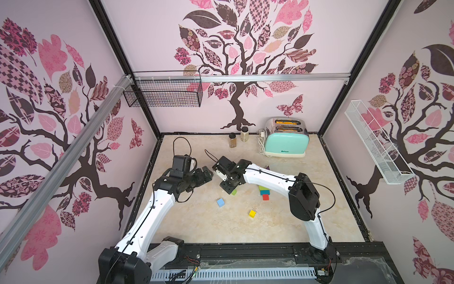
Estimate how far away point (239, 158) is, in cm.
110.4
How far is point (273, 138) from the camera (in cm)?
100.1
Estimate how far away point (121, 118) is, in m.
0.877
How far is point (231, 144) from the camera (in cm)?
113.2
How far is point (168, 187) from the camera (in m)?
0.530
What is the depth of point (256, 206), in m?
0.900
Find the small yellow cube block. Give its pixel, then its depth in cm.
(252, 213), 85.7 cm
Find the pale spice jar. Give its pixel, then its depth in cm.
(244, 132), 113.4 cm
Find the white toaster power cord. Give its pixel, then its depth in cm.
(261, 142), 107.8 cm
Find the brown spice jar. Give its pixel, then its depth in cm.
(233, 143), 112.7 cm
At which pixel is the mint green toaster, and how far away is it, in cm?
(288, 137), 100.2 cm
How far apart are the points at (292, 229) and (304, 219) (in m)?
0.344
